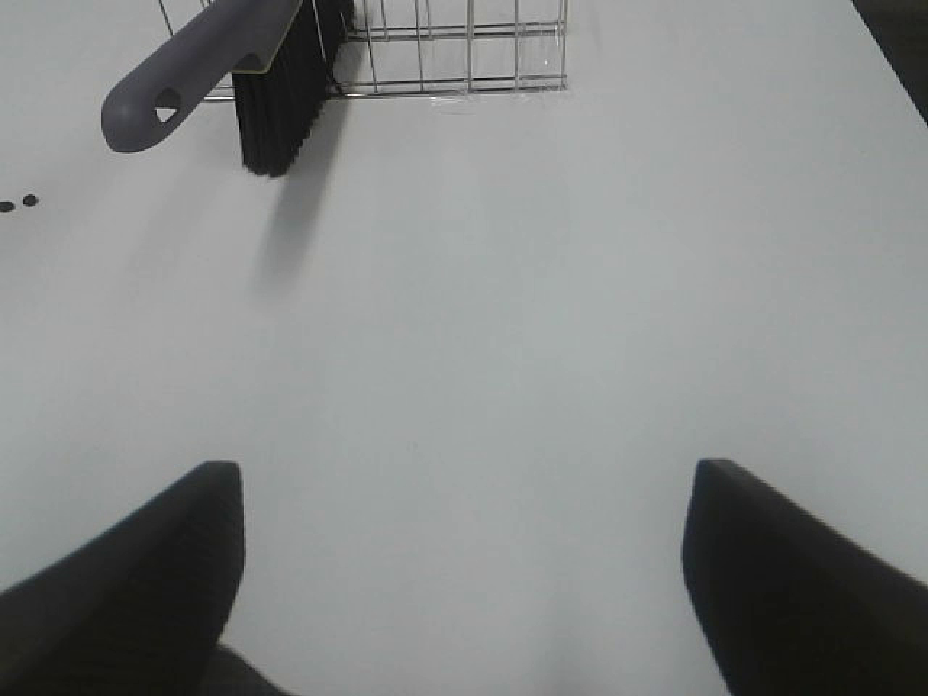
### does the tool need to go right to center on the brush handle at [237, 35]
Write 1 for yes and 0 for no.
0

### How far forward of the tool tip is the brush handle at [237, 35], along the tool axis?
Roughly 0.349 m.

